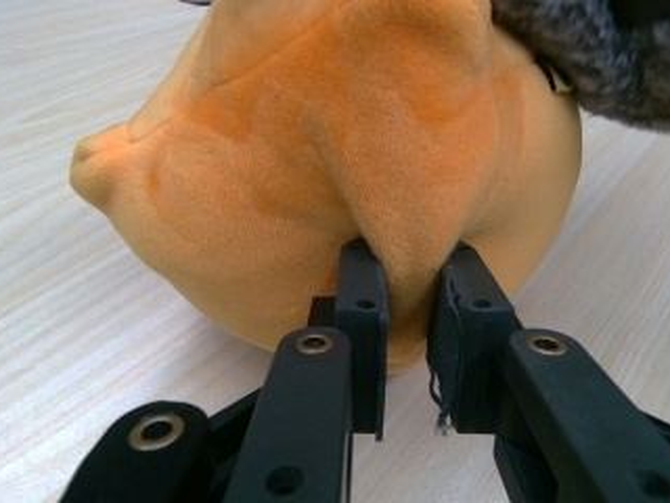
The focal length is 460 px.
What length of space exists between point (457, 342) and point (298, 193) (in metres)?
0.044

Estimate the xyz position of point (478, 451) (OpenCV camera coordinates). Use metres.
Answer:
(0.049, 0.068, 0.152)

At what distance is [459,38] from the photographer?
9.3 cm

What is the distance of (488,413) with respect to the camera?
7.8 cm

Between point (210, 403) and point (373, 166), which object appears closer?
point (373, 166)

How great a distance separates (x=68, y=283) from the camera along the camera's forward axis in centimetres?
18.4

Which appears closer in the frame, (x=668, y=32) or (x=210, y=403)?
(x=668, y=32)

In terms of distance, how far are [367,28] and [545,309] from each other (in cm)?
14.7

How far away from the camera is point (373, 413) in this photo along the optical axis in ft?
0.259

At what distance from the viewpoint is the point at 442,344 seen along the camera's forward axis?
0.283ft

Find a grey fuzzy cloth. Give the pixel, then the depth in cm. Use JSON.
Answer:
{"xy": [658, 63], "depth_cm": 10.6}

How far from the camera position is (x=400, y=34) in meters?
0.093

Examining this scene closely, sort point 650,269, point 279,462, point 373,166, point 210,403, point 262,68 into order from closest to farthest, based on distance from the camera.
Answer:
point 279,462
point 373,166
point 262,68
point 210,403
point 650,269

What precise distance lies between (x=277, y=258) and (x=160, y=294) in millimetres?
101

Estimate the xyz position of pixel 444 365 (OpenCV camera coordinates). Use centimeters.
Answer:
(2.1, 2.1, 8.4)

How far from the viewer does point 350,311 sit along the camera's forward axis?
7.5 cm

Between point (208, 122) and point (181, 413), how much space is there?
6.3 centimetres

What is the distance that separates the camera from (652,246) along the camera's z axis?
0.721 ft

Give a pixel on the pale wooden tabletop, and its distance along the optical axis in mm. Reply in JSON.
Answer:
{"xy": [51, 315], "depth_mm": 175}
